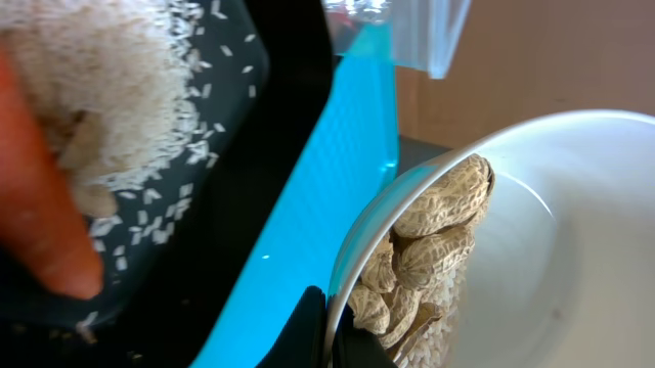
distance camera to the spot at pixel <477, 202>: 94 mm.
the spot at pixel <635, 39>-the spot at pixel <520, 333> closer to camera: The spot at pixel <520, 333>.
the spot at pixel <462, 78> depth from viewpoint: 634 mm.
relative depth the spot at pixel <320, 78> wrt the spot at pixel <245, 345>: -53 mm.
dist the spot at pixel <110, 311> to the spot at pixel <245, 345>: 131 mm.
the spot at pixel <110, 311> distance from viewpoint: 142 mm.
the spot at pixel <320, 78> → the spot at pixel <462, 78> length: 528 mm.
